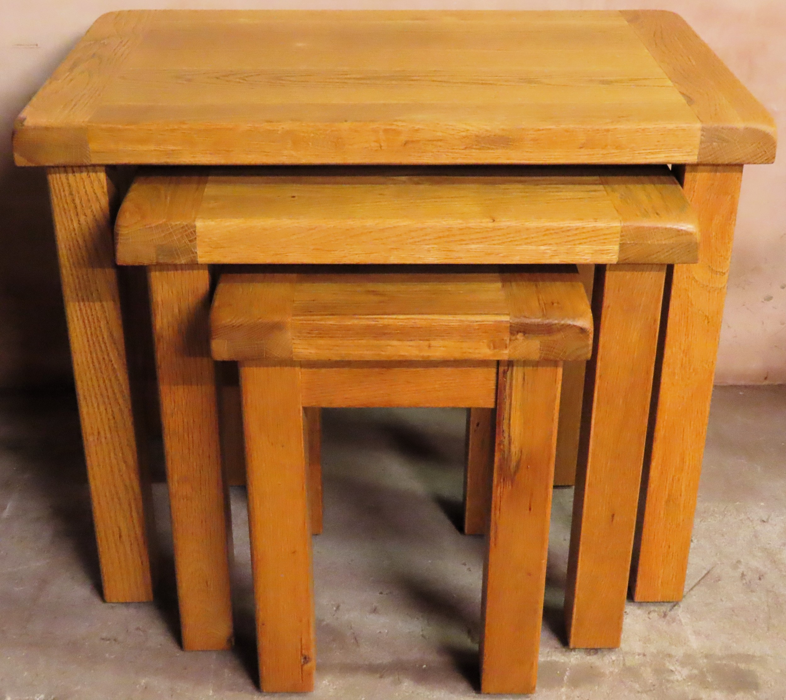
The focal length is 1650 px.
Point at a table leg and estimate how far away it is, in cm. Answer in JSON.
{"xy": [684, 388], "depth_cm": 157.9}
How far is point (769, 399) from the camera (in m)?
2.08
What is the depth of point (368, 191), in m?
1.45
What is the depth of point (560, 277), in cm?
144.6
